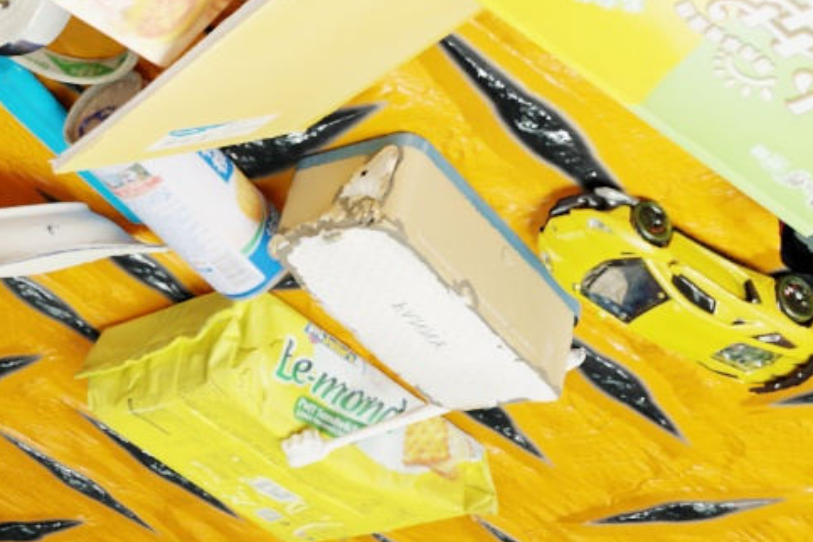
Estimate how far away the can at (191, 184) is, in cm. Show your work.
Edges: (81, 95), (281, 280)
Real span ≈ 13.9 cm
Apparent span = √((281 - 81)² + (280 - 95)²) = 272 px
Focal length ≈ 1540 px
Depth = focal length × real span / apparent span = 1540 × 13.9 / 272 = 78.7 cm
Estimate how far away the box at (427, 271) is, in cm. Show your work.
Edges: (311, 156), (542, 402)
Real span ≈ 17.4 cm
Apparent span = √((542 - 311)² + (402 - 156)²) = 337 px
Depth = focal length × real span / apparent span = 1540 × 17.4 / 337 = 79.5 cm
